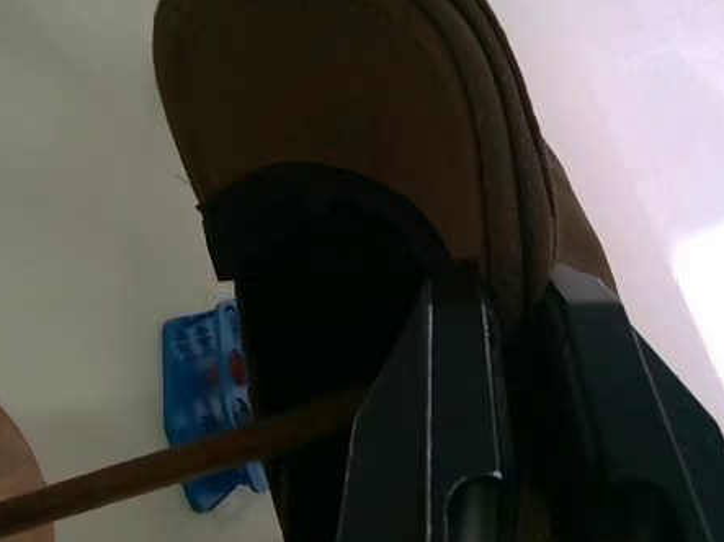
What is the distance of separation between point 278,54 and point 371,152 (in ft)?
0.10

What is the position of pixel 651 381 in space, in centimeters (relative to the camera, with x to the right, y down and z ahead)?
(3.0, 1.1, 6.5)

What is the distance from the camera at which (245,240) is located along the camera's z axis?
0.17m

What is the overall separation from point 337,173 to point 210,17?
0.04m

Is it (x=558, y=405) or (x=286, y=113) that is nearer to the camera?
(x=558, y=405)

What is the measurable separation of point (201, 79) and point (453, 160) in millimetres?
85

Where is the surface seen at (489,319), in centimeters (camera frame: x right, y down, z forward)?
(1.5, 0.6, 7.5)

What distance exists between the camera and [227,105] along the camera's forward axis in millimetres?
154

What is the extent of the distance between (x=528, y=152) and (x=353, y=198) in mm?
62

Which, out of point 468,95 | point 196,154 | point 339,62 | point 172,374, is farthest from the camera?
point 172,374

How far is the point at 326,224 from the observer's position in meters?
0.15

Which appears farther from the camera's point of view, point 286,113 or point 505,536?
point 286,113

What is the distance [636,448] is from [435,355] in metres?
0.02

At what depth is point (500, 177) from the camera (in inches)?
3.20

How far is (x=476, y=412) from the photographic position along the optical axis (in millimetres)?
64

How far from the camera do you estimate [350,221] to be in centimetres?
14.7

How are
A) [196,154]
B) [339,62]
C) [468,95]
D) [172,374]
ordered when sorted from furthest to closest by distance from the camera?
[172,374] → [196,154] → [339,62] → [468,95]

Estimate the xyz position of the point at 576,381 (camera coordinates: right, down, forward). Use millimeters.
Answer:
(22, 11, 66)

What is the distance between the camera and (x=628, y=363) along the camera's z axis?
67 mm

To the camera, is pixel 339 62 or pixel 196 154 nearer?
pixel 339 62

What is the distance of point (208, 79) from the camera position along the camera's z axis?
6.02 inches

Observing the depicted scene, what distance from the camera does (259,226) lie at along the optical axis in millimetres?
169

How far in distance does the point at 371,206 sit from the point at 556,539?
81 mm
